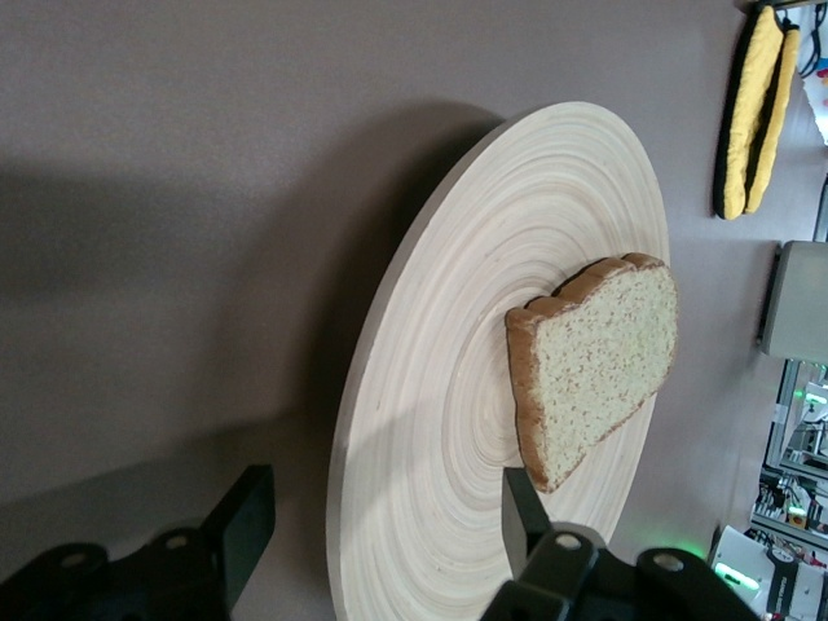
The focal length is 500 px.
At what distance from the camera does the plate @ (440, 428) appear? Give it in millimetres. Tell me briefly. The estimated depth of the plate @ (440, 428) from the camera is 234 mm.
At what distance from the camera does the bread @ (602, 364) appear? Give it in millimetres. Tell me briefly. The estimated depth of the bread @ (602, 364) from the camera is 304 mm.
Which way, up or down in the wrist camera picture, should the jaws move so they point straight at the bread @ (602, 364)? Tell me briefly. Pointing the TCP at the bread @ (602, 364) means moving it in the image up.
Compared with the jaws, is the plate @ (440, 428) on the left or the right? Tell me briefly. To grasp the plate @ (440, 428), the jaws have to slide right.
Tell me if the bread @ (602, 364) is further right than the fingers. Yes or no? Yes
